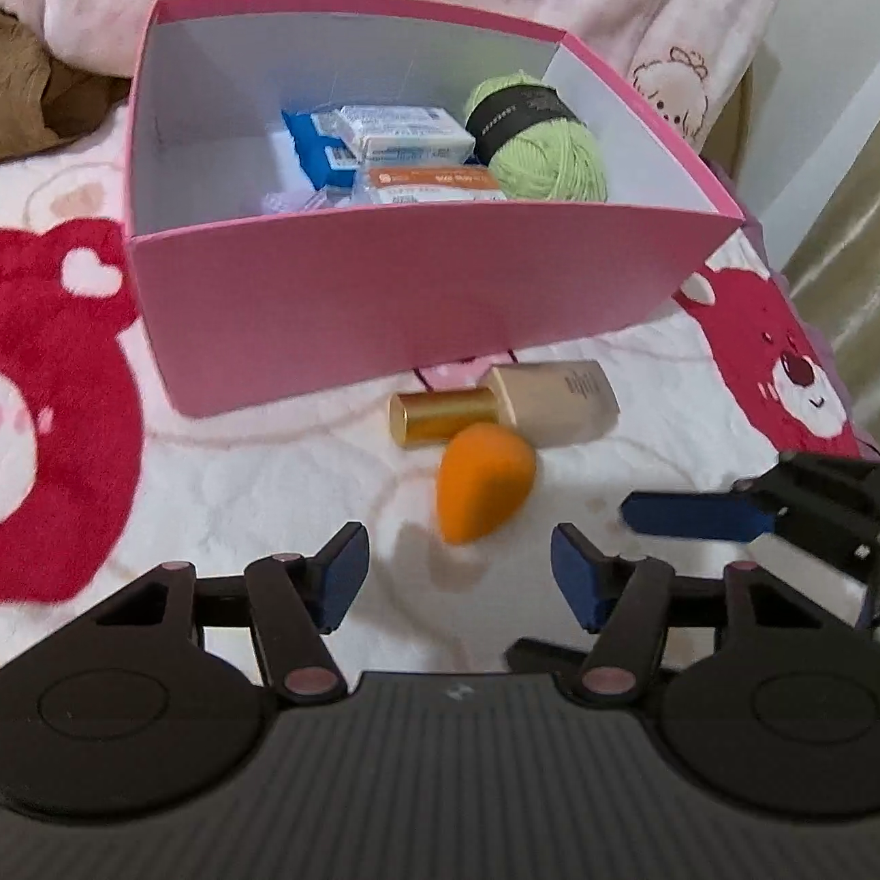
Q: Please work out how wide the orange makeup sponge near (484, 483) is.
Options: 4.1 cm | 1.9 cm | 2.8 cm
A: 4.1 cm
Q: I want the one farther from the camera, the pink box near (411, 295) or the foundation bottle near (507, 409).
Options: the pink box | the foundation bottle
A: the foundation bottle
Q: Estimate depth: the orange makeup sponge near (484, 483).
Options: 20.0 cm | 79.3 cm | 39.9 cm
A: 20.0 cm
